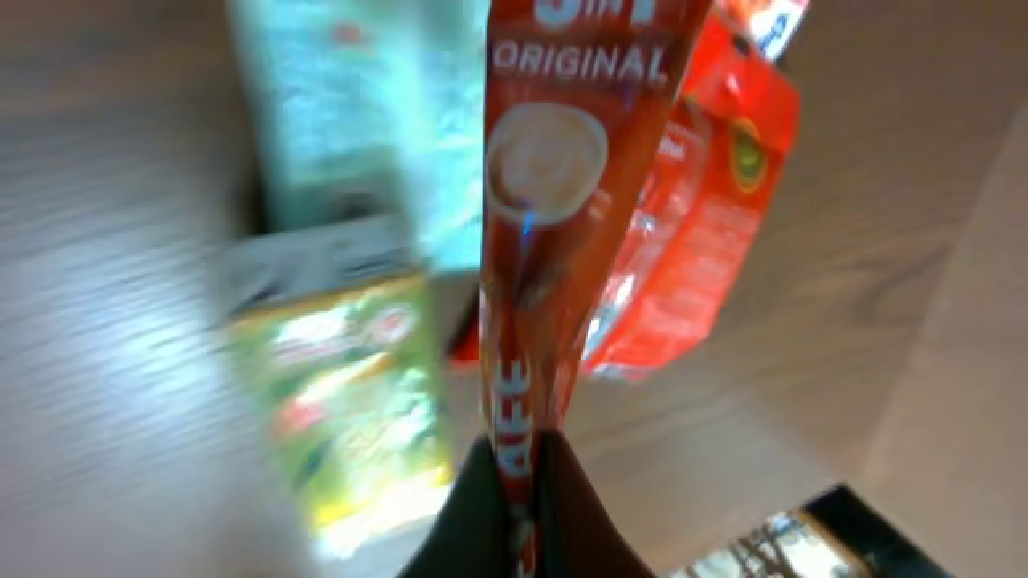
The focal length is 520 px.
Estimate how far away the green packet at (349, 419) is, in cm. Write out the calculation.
Actual size: about 5.5 cm
Edges: (272, 438), (441, 397)
Size in the image = sqrt((441 - 272)^2 + (438 - 397)^2) = 174 px
Distance = focal length * actual size / size in the image = 520 * 5.5 / 174 = 16.4 cm
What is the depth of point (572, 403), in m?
0.283
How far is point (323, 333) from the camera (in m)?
0.146
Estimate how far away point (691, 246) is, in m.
0.201
